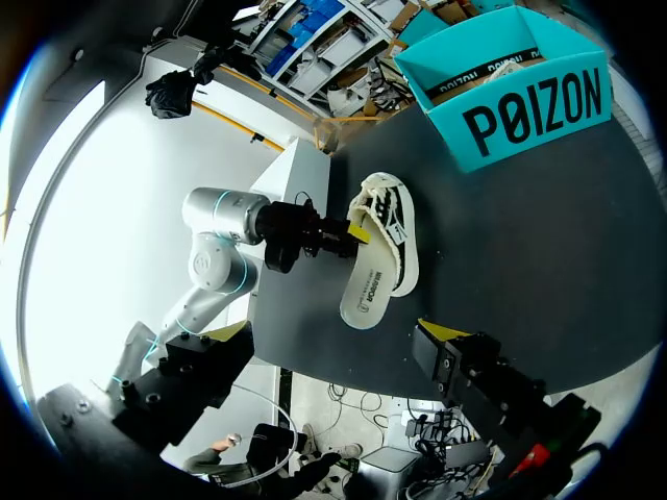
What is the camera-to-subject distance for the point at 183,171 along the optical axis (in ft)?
4.650

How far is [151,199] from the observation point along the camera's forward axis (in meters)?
1.198

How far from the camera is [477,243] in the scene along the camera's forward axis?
285mm

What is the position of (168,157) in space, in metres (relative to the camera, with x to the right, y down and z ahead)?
(-1.379, -0.749, 1.318)

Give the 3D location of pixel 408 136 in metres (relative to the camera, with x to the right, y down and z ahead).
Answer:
(0.180, -0.273, 0.470)

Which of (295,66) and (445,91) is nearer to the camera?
(445,91)

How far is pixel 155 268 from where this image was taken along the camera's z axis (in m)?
1.163

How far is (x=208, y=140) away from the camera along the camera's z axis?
5.258ft

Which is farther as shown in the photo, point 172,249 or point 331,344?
point 172,249

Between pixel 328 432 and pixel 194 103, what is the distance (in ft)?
8.216

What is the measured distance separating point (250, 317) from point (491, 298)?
123.4 cm

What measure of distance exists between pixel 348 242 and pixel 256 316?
0.572 meters

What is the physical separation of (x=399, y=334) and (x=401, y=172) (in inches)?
13.28

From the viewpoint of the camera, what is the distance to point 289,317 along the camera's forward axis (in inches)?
23.64

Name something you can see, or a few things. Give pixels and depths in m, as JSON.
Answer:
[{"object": "shoe", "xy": [408, 250], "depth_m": 0.339}]

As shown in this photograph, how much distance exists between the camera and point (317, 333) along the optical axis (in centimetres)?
48.8

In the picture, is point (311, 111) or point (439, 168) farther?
point (311, 111)

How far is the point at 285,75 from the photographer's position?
1.979 meters
